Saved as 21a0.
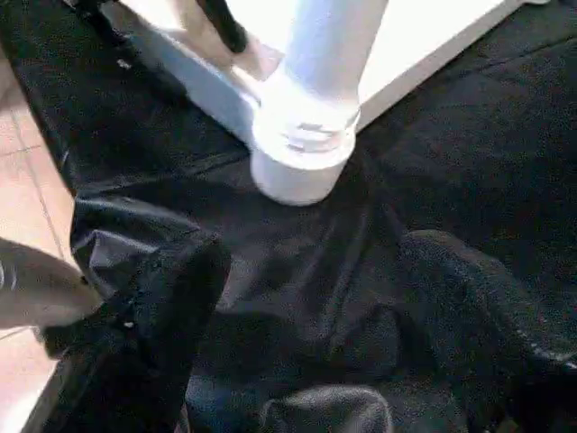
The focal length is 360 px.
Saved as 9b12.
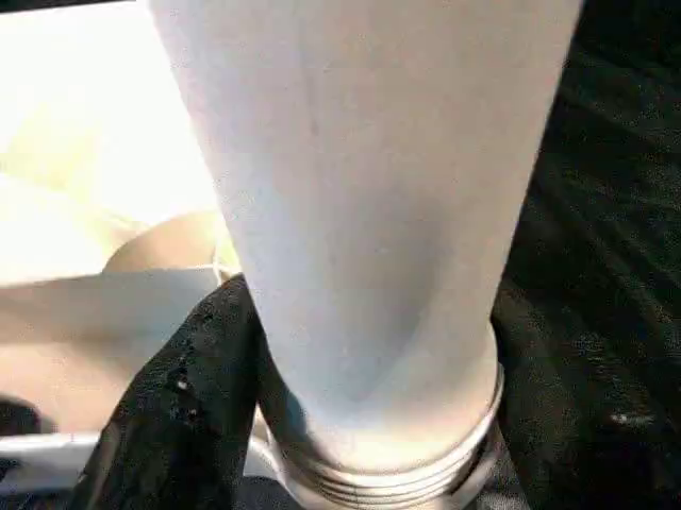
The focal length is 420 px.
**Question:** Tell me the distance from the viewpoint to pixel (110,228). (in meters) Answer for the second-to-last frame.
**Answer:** 0.199

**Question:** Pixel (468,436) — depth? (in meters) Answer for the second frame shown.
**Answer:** 0.080

